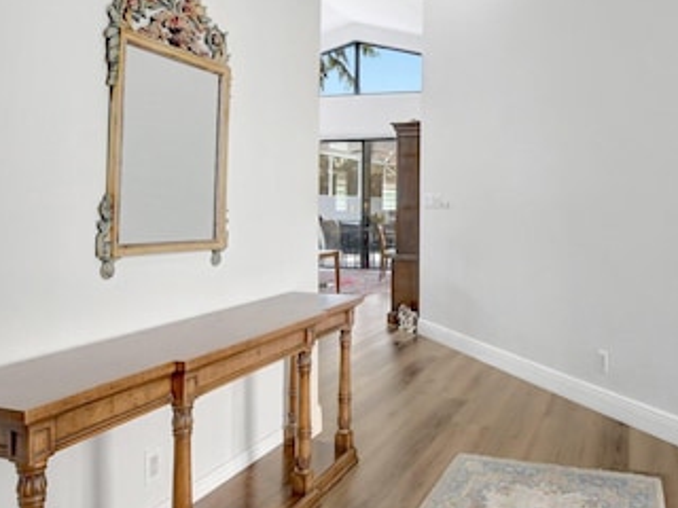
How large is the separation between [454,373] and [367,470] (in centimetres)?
158

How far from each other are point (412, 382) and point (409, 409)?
52 centimetres

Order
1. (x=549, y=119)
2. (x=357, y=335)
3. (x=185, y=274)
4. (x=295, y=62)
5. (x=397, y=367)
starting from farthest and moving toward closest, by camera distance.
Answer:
1. (x=357, y=335)
2. (x=397, y=367)
3. (x=549, y=119)
4. (x=295, y=62)
5. (x=185, y=274)

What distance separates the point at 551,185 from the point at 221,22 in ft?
7.28

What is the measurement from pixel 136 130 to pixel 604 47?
2528 mm

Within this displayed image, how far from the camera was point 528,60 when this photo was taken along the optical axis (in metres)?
3.96

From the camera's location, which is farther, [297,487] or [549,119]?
[549,119]

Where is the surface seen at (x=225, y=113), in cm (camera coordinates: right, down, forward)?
(-44, -59, 267)

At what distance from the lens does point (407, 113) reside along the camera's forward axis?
9982 mm

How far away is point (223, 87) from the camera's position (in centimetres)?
265

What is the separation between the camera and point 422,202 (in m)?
5.40

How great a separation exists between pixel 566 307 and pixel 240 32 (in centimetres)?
244

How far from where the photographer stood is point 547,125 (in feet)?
12.4

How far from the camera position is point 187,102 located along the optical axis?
2480mm

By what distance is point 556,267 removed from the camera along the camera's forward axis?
12.4 feet

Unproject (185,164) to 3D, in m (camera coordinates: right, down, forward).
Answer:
(-0.56, -0.35, 2.51)

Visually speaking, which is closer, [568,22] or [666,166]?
[666,166]

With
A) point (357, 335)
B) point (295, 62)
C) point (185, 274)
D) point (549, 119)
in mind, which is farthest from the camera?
point (357, 335)

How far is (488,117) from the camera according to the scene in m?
4.45

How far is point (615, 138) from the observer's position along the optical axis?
127 inches

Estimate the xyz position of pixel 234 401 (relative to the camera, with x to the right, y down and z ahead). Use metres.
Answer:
(-0.42, 0.64, 2.93)

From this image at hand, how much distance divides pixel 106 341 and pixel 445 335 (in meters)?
3.36

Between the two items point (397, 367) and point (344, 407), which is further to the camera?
point (397, 367)
